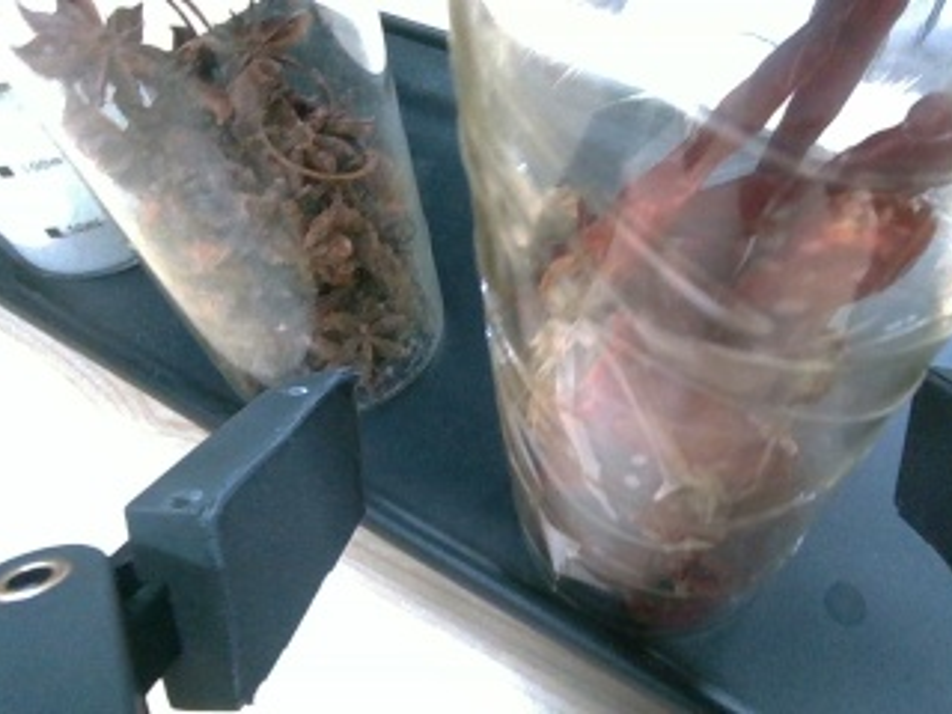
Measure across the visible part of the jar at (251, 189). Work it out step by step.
Actual size ≈ 6.3 cm
Opposite edges: (117, 220), (407, 154)
Size in pixels = √((407 − 117)² + (220 − 154)²) = 297 px
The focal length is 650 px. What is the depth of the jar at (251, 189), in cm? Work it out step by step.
Depth = focal length × actual size / size in pixels = 650 × 6.3 / 297 = 13.8 cm
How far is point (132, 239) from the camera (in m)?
0.14
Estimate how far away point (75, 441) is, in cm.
18.2
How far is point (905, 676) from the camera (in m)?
0.14
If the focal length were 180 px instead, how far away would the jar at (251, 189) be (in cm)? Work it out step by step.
Depth = focal length × actual size / size in pixels = 180 × 6.3 / 297 = 3.8 cm
